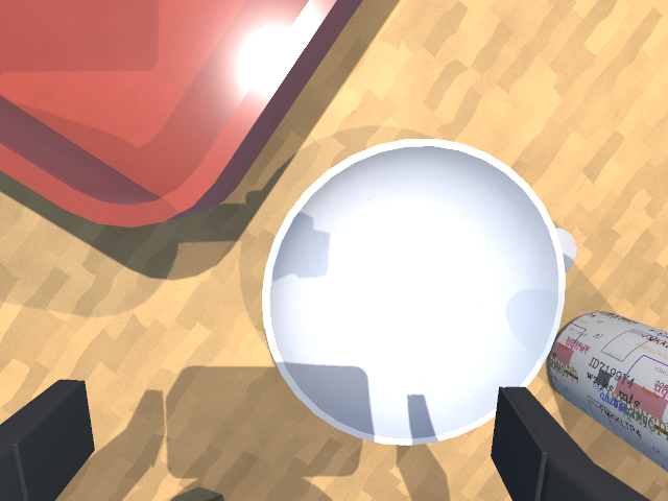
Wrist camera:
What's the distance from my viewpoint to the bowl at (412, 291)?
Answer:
21.0 centimetres
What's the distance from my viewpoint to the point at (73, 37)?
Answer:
17.7 centimetres
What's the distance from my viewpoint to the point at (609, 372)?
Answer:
18.7 centimetres
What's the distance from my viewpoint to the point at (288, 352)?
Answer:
18.2 centimetres
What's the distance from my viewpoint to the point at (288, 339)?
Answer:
18.5 centimetres
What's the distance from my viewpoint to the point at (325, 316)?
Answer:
20.3 centimetres
